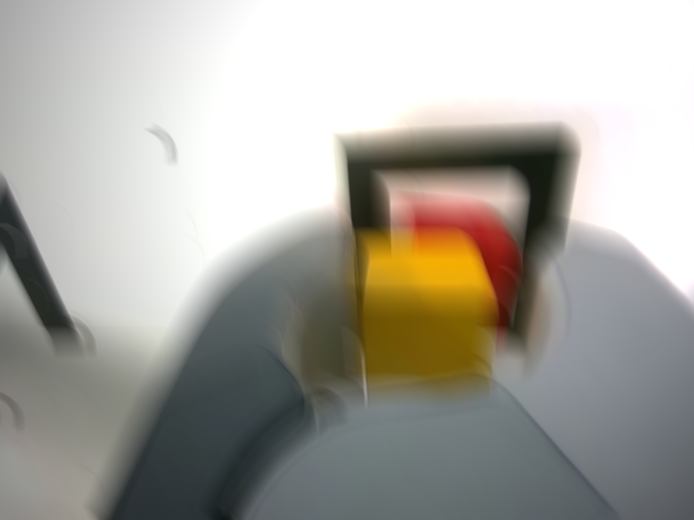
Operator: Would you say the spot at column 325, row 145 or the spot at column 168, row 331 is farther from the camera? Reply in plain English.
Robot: Looks like the spot at column 168, row 331.
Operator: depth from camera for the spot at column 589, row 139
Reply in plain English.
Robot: Estimated at 6.8 in.
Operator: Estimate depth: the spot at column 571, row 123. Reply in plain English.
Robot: 6.7 in from the camera.
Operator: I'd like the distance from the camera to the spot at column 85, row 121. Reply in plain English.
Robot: 7.5 in.
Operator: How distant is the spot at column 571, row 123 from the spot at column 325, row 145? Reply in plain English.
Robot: Roughly 4.0 in.
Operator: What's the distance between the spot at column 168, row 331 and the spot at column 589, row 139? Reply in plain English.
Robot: ~9.2 in
